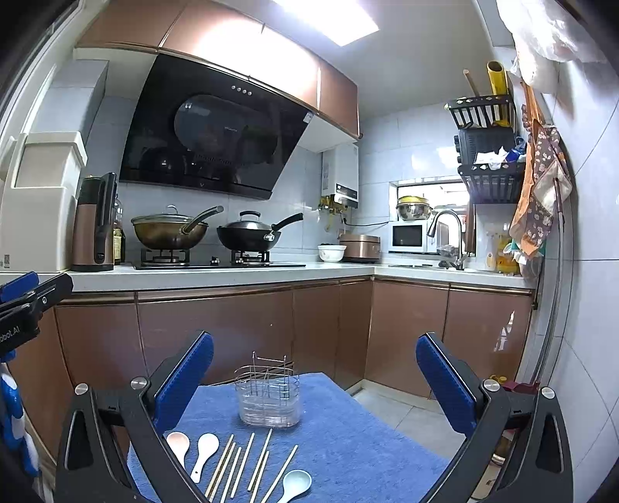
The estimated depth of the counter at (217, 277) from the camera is 652 mm.
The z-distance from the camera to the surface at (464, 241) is 1361 mm.
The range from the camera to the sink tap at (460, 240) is 1301 mm.
